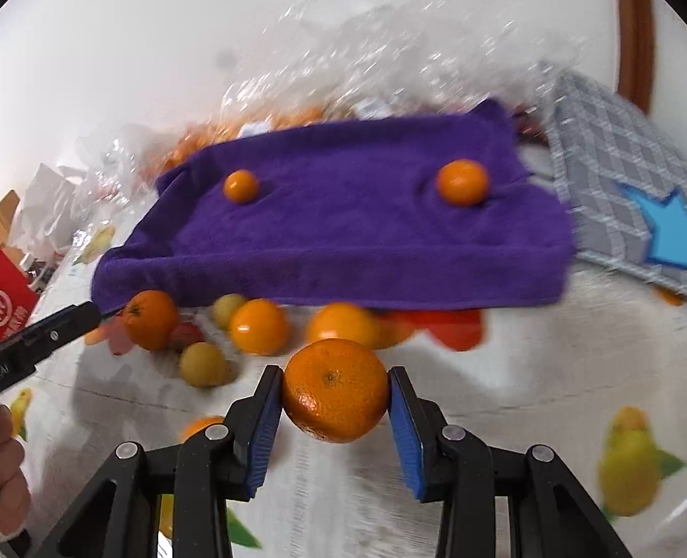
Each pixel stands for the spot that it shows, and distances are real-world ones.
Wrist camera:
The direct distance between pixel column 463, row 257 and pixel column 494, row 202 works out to 8.9 cm.
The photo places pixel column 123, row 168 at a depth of 33.7 cm.
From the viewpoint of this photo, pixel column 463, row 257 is 15.2 cm away.
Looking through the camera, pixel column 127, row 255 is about 21.2 cm away.
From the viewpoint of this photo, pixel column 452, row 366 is 14.9 cm away.
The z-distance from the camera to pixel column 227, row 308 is 17.3 cm.
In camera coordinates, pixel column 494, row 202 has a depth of 20.8 cm.
